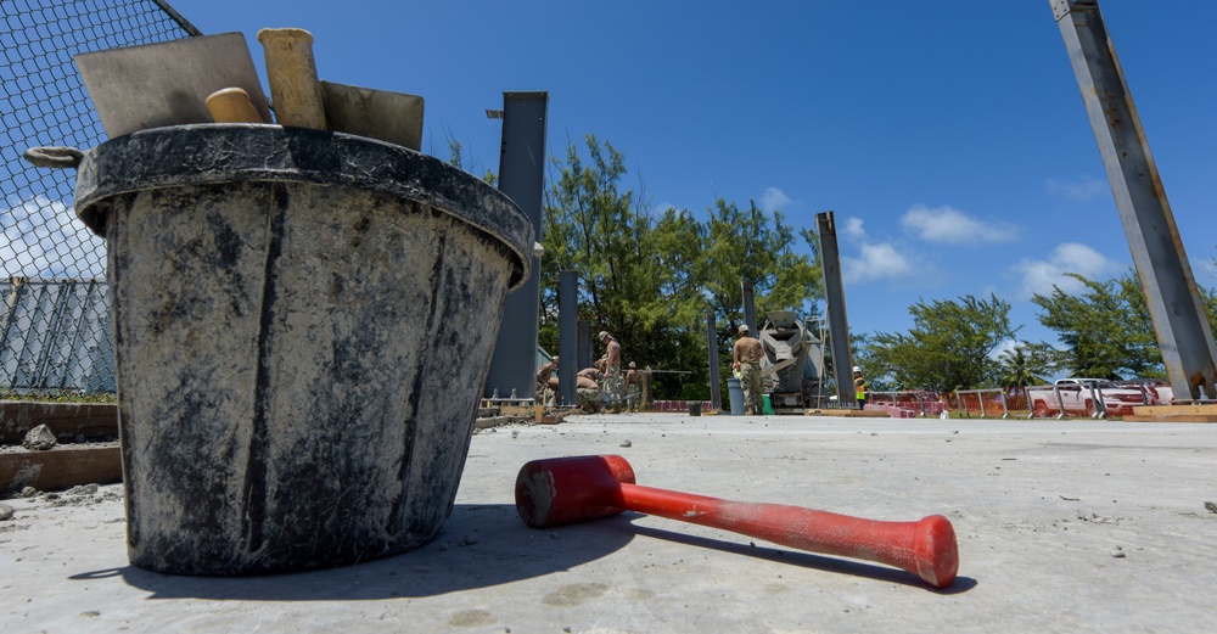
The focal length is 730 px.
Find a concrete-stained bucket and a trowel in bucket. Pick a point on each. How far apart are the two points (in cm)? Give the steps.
Concrete-stained bucket: pixel (296, 340), depth: about 54.4 cm
Trowel in bucket: pixel (168, 82), depth: about 58.0 cm
Offset in the image plane: about 23.6 cm
Depth offset = 58.0 - 54.4 = 3.6 cm
Distance = sqrt(offset in the image plane^2 + depth offset^2) = sqrt(23.6^2 + 3.6^2) = 23.9 cm
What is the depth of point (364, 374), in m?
0.562
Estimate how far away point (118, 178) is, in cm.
54.2
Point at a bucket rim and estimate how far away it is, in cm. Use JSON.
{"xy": [295, 167], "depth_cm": 52.8}
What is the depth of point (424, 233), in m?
0.586
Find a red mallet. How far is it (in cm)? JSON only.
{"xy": [757, 521], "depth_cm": 60.1}
